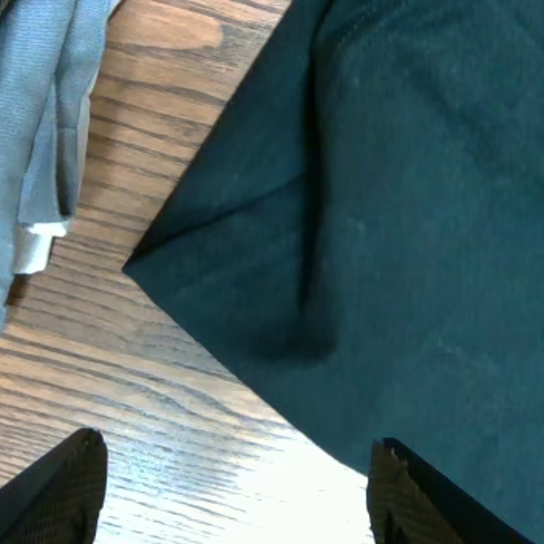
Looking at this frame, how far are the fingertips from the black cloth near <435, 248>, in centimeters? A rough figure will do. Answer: 12 cm.
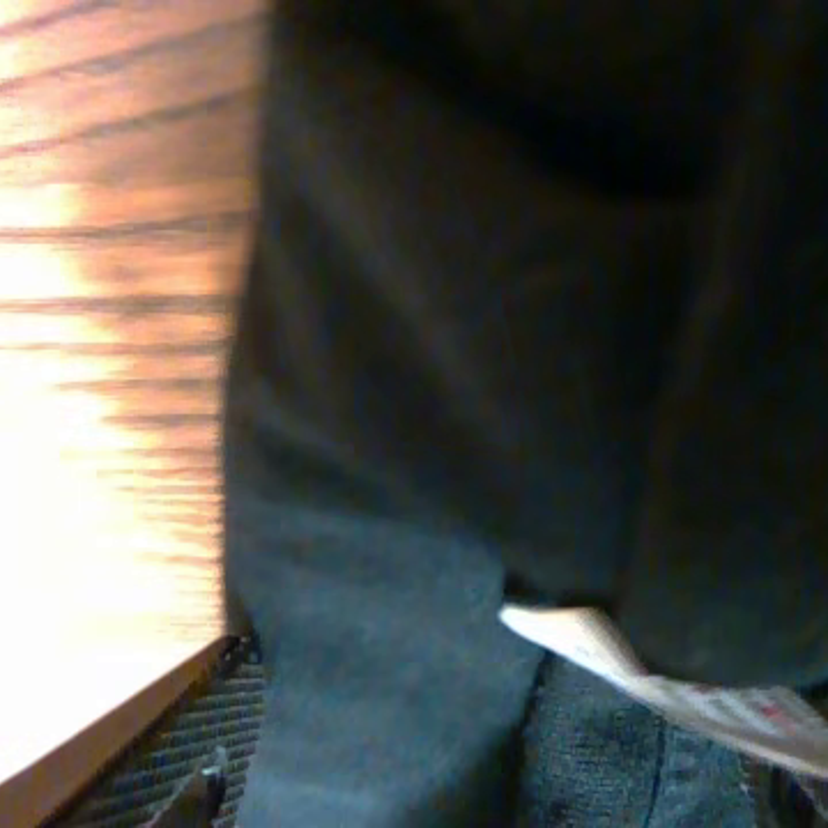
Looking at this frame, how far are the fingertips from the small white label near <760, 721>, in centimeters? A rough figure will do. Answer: 3 cm.
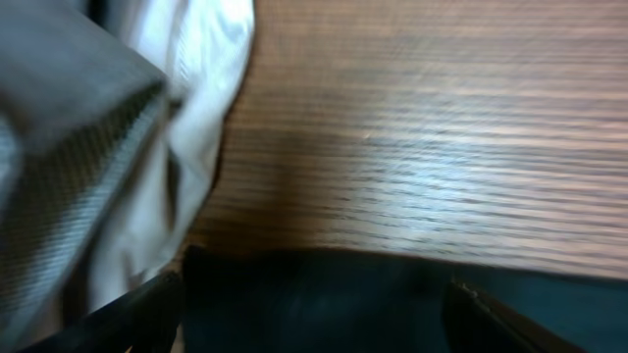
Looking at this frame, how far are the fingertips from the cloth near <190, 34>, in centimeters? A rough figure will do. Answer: 9 cm.
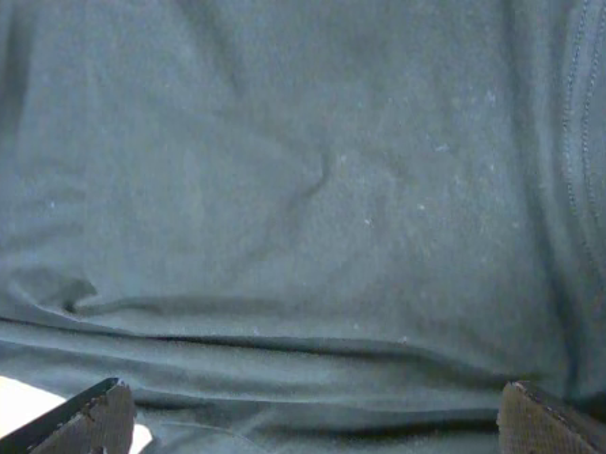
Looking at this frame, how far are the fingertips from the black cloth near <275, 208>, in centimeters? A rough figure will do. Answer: 17 cm.
